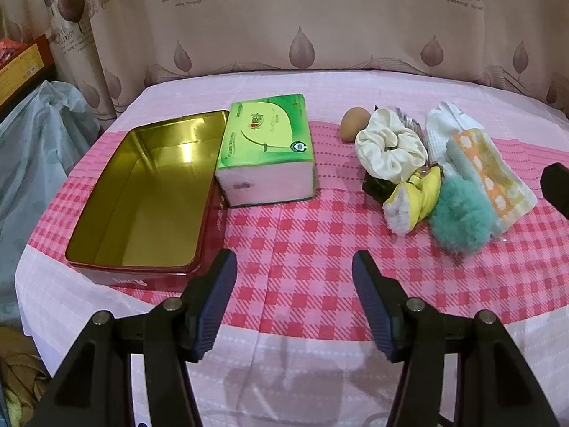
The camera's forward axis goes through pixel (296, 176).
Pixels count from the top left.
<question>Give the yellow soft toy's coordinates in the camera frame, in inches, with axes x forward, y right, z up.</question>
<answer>[8.2, 4.2, -0.5]</answer>
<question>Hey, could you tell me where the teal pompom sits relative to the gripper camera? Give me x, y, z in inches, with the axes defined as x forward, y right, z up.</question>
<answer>[7.3, 5.8, -1.3]</answer>
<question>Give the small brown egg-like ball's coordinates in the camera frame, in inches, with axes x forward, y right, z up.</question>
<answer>[12.9, 3.4, 3.5]</answer>
